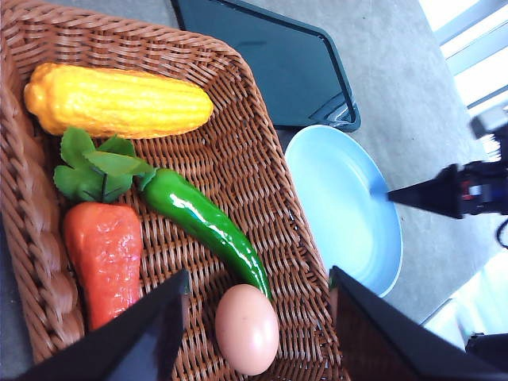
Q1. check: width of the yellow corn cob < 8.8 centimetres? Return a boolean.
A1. true

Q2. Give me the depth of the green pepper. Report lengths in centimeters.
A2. about 25.9 centimetres

